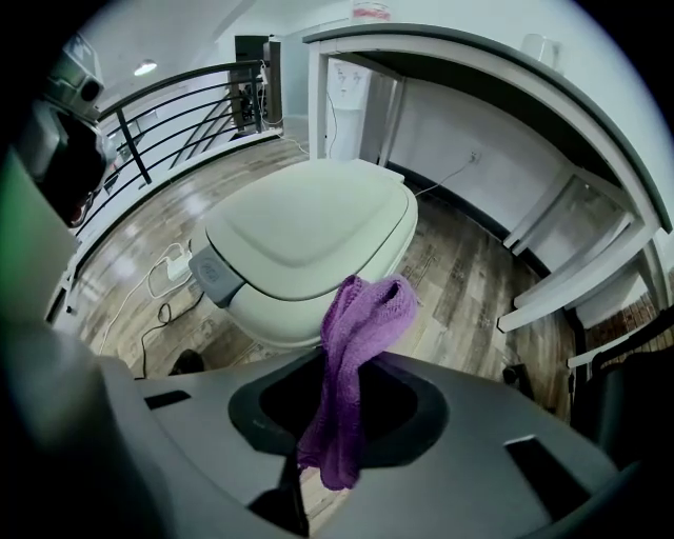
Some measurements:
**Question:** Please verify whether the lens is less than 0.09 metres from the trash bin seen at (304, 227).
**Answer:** no

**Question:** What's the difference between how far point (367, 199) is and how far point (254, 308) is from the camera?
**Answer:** 0.069 metres

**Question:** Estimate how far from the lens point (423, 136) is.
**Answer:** 0.809 metres

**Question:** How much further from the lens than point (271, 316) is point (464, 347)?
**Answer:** 0.365 metres

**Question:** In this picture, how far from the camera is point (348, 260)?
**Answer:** 0.121 metres

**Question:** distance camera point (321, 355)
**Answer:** 0.089 metres

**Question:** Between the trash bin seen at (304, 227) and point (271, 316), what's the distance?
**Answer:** 0.079 metres

